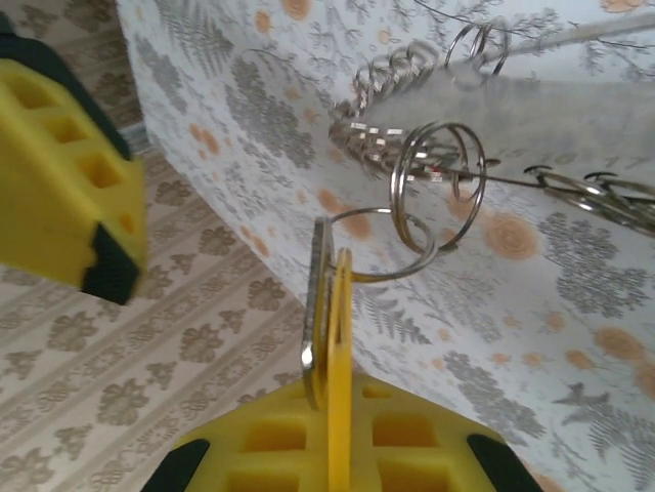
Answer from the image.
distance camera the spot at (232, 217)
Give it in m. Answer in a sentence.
It's about 0.683 meters away.
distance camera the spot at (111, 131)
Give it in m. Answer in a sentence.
It's about 0.111 meters away.
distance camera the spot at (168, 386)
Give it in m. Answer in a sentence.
It's about 0.601 meters away.
